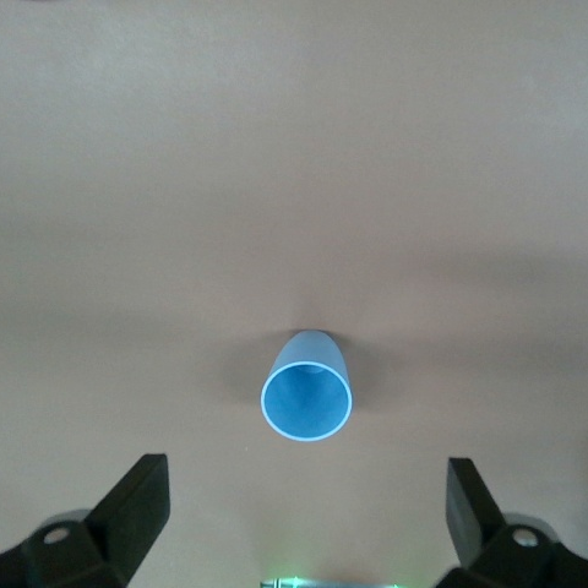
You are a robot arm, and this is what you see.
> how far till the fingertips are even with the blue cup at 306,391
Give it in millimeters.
About 321 millimeters.
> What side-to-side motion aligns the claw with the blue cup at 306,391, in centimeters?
2.4 centimeters to the left.
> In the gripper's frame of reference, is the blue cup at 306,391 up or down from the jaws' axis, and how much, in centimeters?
7.7 centimeters down.
